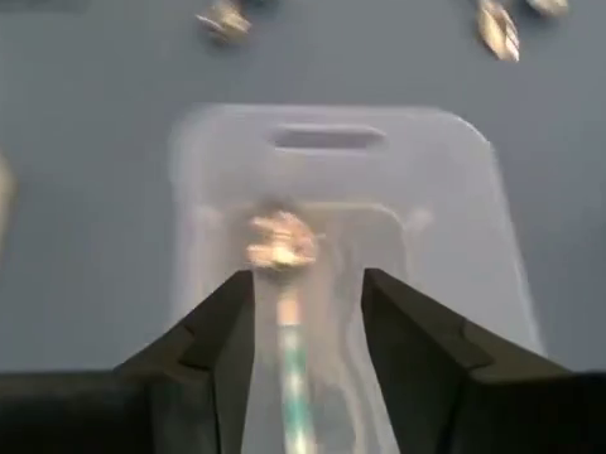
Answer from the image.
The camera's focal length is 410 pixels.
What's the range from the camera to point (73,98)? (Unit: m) 0.262 metres
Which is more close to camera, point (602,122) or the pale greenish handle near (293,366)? The pale greenish handle near (293,366)
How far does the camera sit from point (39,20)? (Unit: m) 0.283 metres
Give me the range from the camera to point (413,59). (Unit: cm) 30.7 centimetres
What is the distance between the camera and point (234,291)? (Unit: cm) 9.0 centimetres
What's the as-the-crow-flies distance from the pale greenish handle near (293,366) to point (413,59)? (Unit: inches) 9.1 inches
